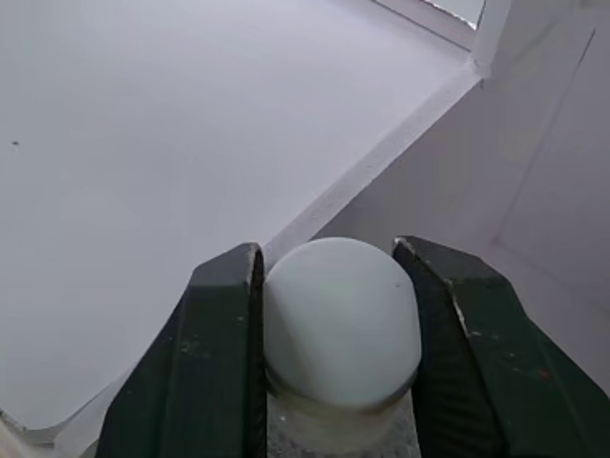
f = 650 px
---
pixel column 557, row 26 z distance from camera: 185 millimetres
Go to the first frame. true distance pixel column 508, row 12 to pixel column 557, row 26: 59 millimetres
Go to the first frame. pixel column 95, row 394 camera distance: 96 millimetres
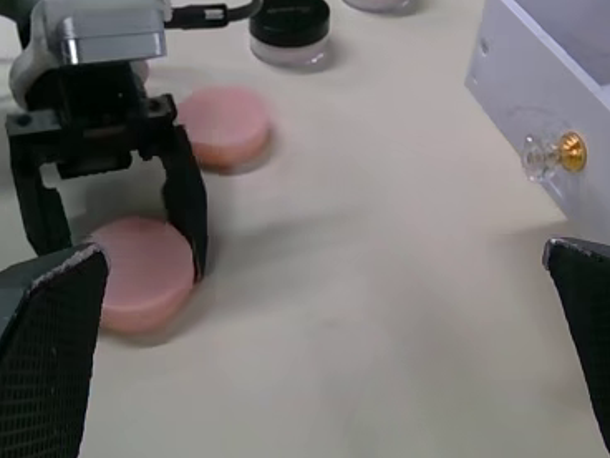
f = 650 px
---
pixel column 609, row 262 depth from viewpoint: 88 millimetres
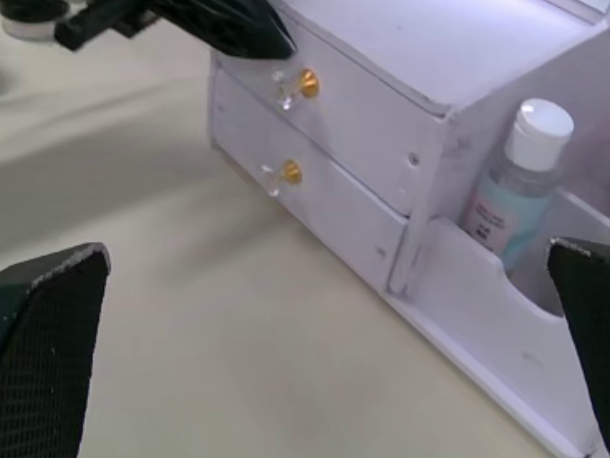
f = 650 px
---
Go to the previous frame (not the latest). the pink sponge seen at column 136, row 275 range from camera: 286 millimetres
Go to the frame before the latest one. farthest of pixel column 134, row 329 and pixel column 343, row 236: pixel column 343, row 236
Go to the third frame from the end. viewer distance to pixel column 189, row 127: 134 millimetres
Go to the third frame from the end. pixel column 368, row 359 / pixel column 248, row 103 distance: 75 millimetres
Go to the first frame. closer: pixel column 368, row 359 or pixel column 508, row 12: pixel column 368, row 359
